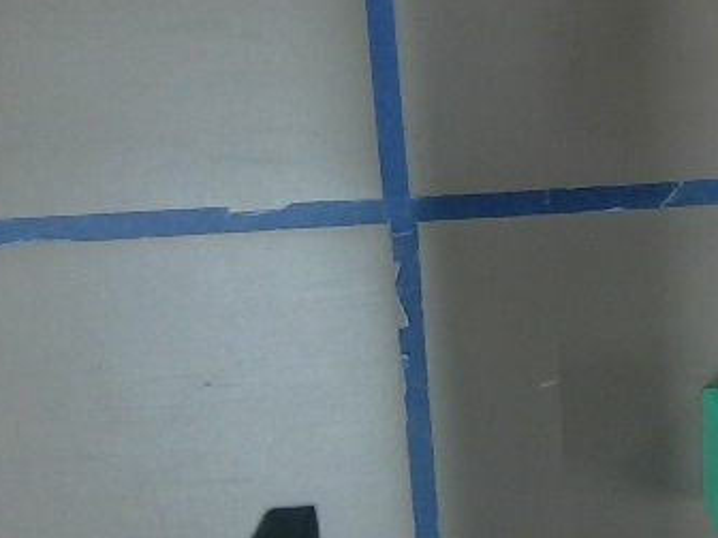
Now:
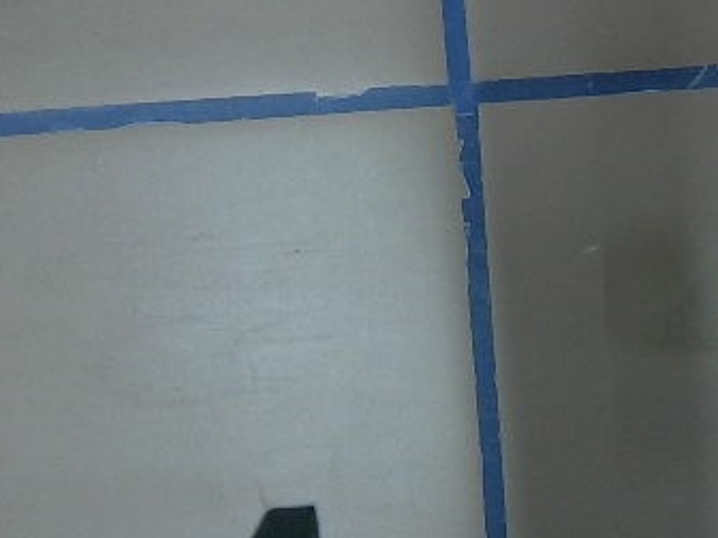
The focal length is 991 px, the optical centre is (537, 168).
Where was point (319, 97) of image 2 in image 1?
[232, 212]
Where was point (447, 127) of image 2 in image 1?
[382, 247]
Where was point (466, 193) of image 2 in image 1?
[404, 321]
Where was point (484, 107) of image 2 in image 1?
[424, 226]
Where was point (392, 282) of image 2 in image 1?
[318, 421]
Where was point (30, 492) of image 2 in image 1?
out of view
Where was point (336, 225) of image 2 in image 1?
[254, 356]
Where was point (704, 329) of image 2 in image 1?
[675, 474]
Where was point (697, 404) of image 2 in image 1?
out of view
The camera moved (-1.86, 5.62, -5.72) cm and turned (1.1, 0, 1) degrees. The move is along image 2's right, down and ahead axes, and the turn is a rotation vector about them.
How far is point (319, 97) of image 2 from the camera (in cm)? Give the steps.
Same point in image 1: (232, 212)
Lens distortion: small
With the camera's turn undone = (232, 212) rotated by (-1.1, 0, -1) degrees = (233, 236)
Disparity in y = 236 - 97 = 139 px
Pixels from centre = 236 - 168 = 68 px
Depth = (focal length * move down - pixels from centre * move ahead) / disparity = (991 * 5.62 - 68 * (-5.72)) / 139 = (5569.42 - (-388.96)) / 139 = 5958.38 / 139 = 42.9 cm
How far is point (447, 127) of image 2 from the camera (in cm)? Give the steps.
Same point in image 1: (382, 247)
Lens distortion: small
With the camera's turn undone = (382, 247) rotated by (-1.1, 0, -1) degrees = (383, 269)
Disparity in y = 269 - 127 = 142 px
Pixels from centre = 269 - 168 = 101 px
Depth = (focal length * move down - pixels from centre * move ahead) / disparity = (991 * 5.62 - 101 * (-5.72)) / 142 = (5569.42 - (-577.72)) / 142 = 6147.14 / 142 = 43.3 cm
